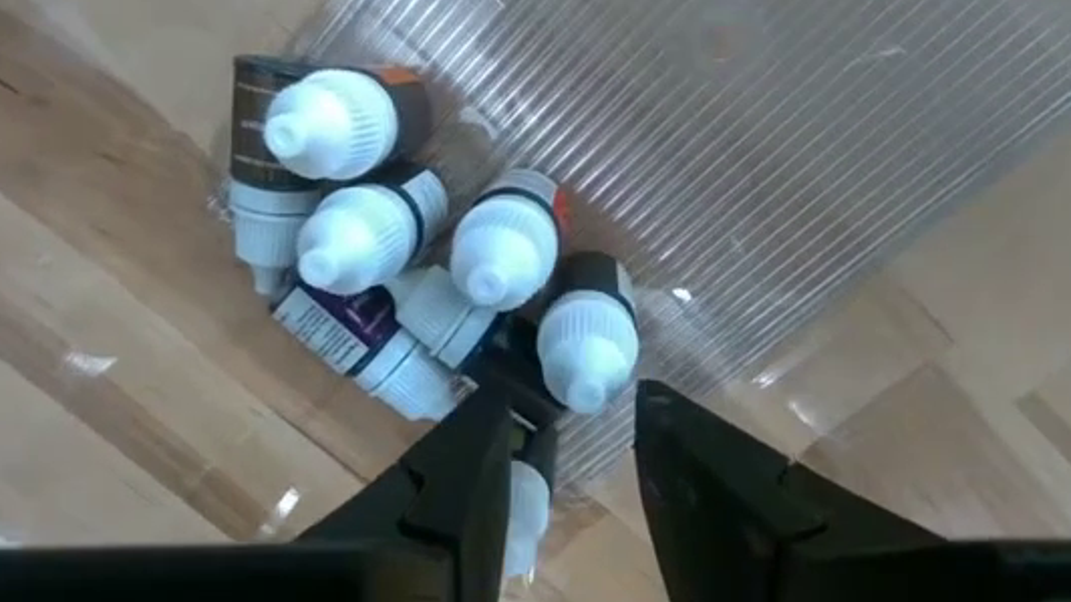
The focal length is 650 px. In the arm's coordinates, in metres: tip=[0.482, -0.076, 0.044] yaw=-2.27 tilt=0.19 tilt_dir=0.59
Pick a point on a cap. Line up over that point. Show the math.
Cap: at (588, 339)
Where the gripper would land: (578, 405)
Error right in the image ≈ 0.001 m
Error up in the image ≈ 0.011 m
Image right, in the arm's axes = (cos(yaw), sin(yaw)) = (cos(-2.27), sin(-2.27)) = (-0.644, -0.765)
Image up, in the arm's axes = (-sin(yaw), cos(yaw)) = (0.765, -0.644)
Move = error right × image right + error up × image up = 0.001 × (-0.644, -0.765) + 0.011 × (0.765, -0.644) = (0.008, -0.008) m
Target = tip + move = (0.482, -0.076) + (0.008, -0.008) = (0.490, -0.084) m
Length of the move = √(0.008² + (-0.008)²) = 0.011 m
Lined up already (within 0.02 m)? 0.011 < 0.02, so yes
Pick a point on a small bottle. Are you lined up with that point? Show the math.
Small bottle: at (377, 220)
Where the gripper would land: (578, 405)
Error right in the image ≈ -0.035 m
Error up in the image ≈ 0.029 m
Image right, in the arm's axes = (cos(yaw), sin(yaw)) = (cos(-2.27), sin(-2.27)) = (-0.644, -0.765)
Image up, in the arm's axes = (-sin(yaw), cos(yaw)) = (0.765, -0.644)
Move = error right × image right + error up × image up = -0.035 × (-0.644, -0.765) + 0.029 × (0.765, -0.644) = (0.045, 0.008) m
Target = tip + move = (0.482, -0.076) + (0.045, 0.008) = (0.527, -0.068) m
Length of the move = √(0.045² + 0.008²) = 0.046 m
Lined up (within 0.02 m)? 0.046 ≥ 0.02, so no
